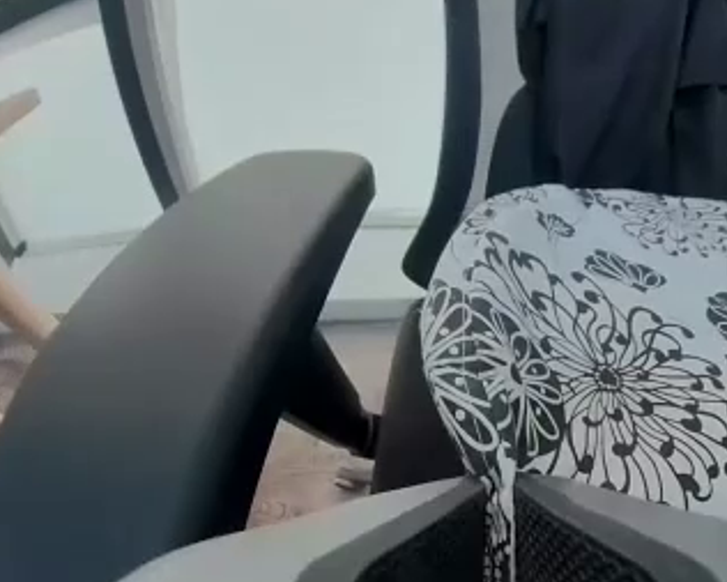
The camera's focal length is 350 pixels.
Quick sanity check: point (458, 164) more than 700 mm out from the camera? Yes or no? No.
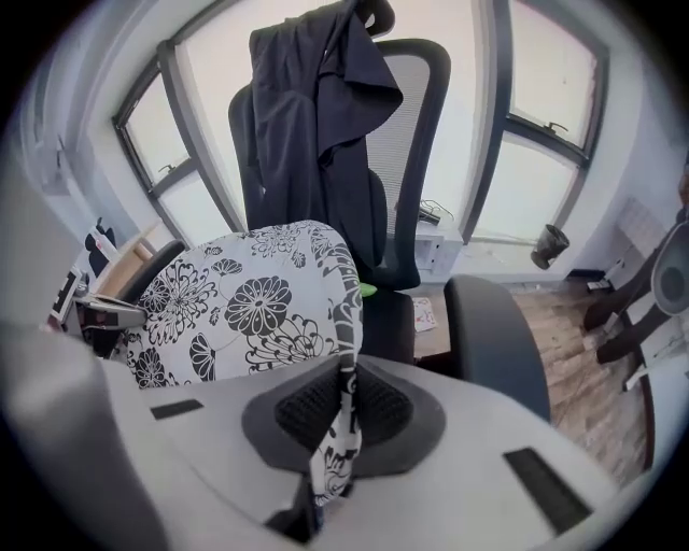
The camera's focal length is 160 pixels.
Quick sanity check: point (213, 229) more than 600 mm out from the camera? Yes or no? Yes.
